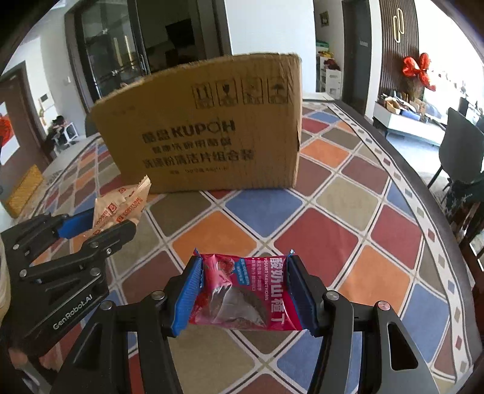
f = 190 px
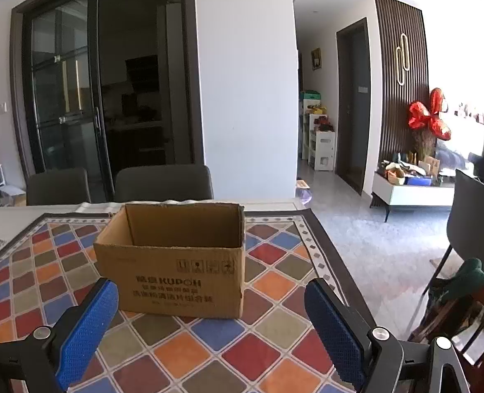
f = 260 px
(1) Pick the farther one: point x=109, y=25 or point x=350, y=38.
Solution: point x=350, y=38
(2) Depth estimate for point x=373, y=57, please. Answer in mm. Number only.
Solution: 2149
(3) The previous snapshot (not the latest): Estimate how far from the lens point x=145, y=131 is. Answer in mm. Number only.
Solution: 167
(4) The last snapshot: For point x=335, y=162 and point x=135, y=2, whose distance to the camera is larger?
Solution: point x=335, y=162
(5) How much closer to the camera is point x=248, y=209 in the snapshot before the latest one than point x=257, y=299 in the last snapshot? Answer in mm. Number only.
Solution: 233
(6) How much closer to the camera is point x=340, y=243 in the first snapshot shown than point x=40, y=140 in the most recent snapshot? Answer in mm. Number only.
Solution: 1411
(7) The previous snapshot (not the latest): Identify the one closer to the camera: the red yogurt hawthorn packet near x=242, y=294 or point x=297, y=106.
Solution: red yogurt hawthorn packet near x=242, y=294
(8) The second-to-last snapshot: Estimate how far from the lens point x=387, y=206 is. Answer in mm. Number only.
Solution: 186
